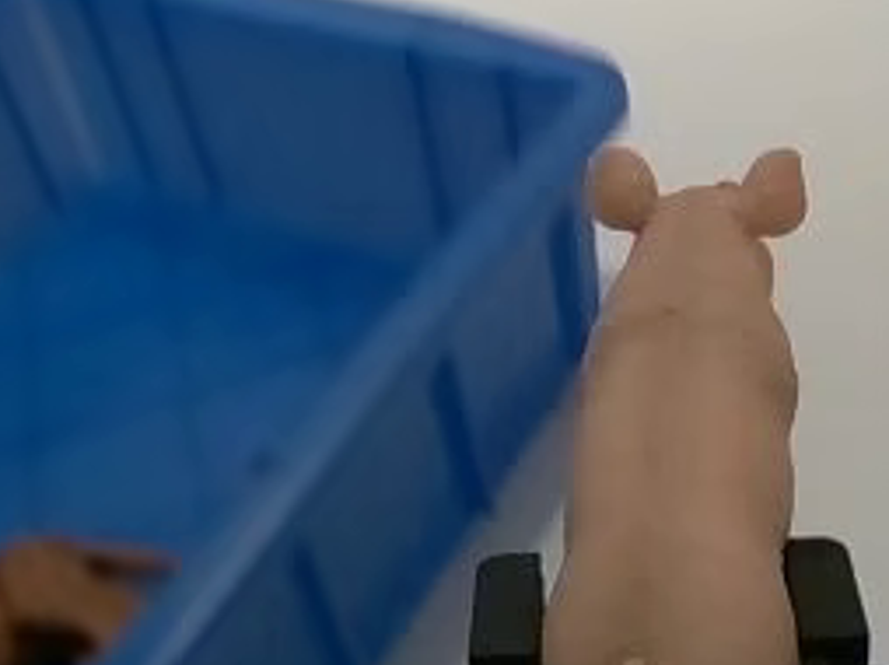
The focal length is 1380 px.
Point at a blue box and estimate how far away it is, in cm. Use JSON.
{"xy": [176, 257], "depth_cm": 35.7}
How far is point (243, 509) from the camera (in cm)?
21.1
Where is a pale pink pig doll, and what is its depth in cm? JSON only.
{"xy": [673, 663], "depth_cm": 15.1}
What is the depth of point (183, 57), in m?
0.34
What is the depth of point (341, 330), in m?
0.34
